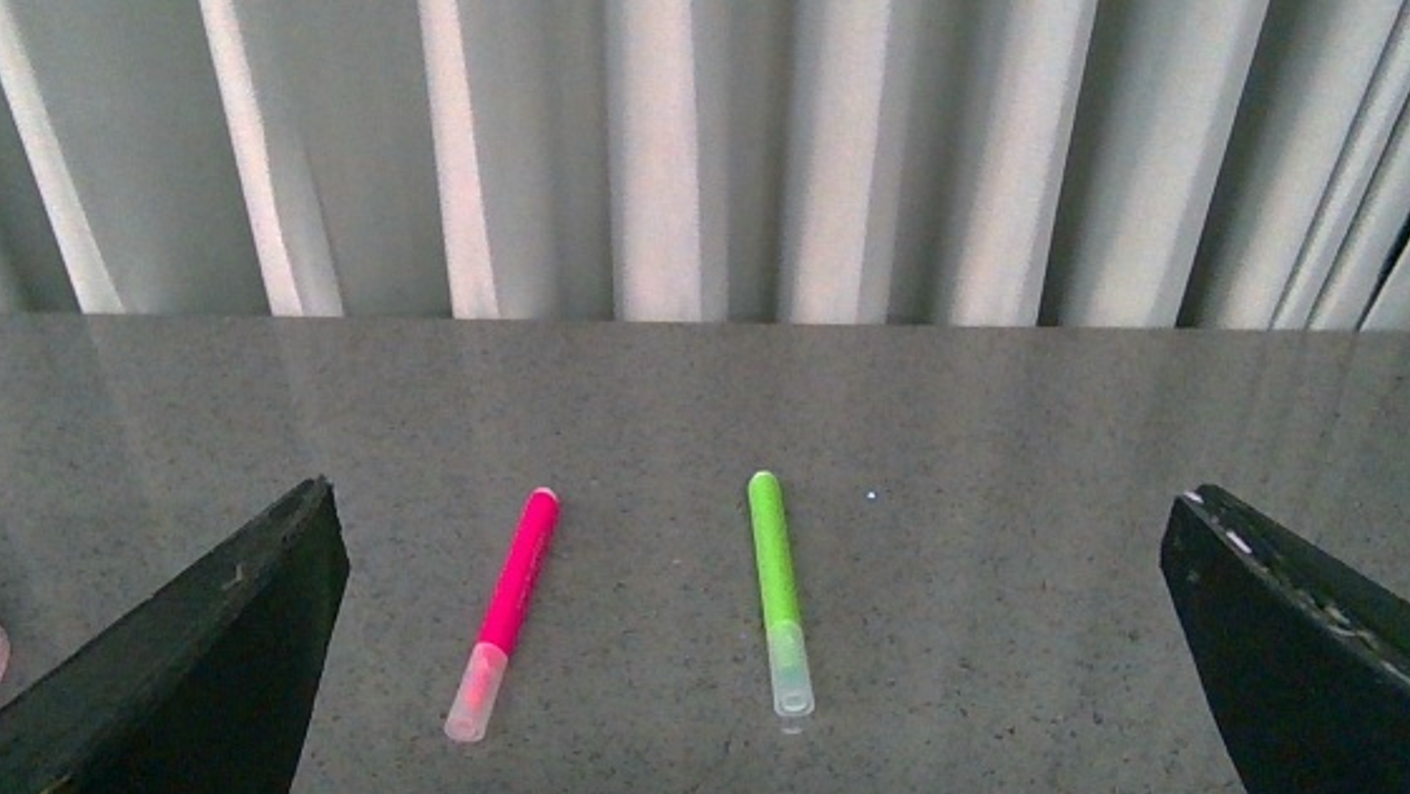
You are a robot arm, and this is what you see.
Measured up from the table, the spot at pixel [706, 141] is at 129 millimeters.
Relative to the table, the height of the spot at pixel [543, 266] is 29 millimeters.
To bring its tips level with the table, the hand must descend 267 millimeters.
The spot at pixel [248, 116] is 149 millimeters above the table.
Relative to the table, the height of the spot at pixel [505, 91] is 157 millimeters.
